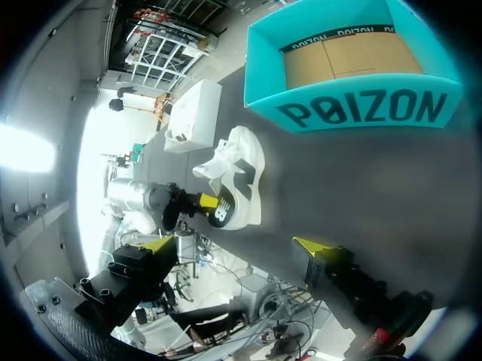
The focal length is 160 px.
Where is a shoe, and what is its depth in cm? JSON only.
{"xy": [233, 172], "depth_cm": 38.7}
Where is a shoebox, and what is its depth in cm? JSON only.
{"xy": [332, 64], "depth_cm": 25.1}
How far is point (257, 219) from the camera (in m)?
0.413
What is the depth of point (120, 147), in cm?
364.0
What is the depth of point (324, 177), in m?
0.294
